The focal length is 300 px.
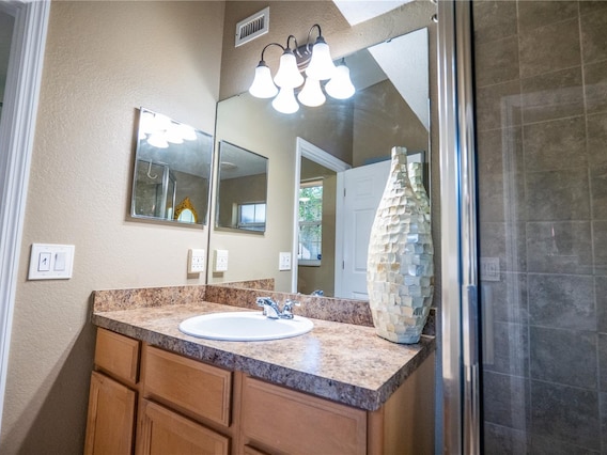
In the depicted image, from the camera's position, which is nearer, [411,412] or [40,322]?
[411,412]

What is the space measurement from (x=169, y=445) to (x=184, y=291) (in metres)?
0.72

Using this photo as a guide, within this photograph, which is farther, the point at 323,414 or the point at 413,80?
the point at 413,80

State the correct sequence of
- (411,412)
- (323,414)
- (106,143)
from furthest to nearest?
1. (106,143)
2. (411,412)
3. (323,414)

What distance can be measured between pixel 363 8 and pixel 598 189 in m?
1.01

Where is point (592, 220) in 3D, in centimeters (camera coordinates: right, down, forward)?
(88, -2, 90)

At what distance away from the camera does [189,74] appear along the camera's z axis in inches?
62.3

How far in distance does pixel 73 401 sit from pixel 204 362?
2.39ft

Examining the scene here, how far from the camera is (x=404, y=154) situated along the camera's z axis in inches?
37.8

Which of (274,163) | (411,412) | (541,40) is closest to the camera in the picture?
(411,412)

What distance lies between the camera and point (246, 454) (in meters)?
0.74

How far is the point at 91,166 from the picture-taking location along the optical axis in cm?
123

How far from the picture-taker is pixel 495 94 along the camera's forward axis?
41.7 inches

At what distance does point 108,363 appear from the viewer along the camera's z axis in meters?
1.12

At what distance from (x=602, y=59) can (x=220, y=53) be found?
66.6 inches

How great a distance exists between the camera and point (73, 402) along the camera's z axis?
1.17 m

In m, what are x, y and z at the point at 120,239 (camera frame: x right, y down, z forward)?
(-0.76, 0.05, 1.30)

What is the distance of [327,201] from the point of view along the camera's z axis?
1.33 m

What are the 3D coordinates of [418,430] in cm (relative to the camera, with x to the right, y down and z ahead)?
(32, 56, 82)

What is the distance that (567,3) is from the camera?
0.95 m

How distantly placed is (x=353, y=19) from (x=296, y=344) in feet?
4.02

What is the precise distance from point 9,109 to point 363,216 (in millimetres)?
1291
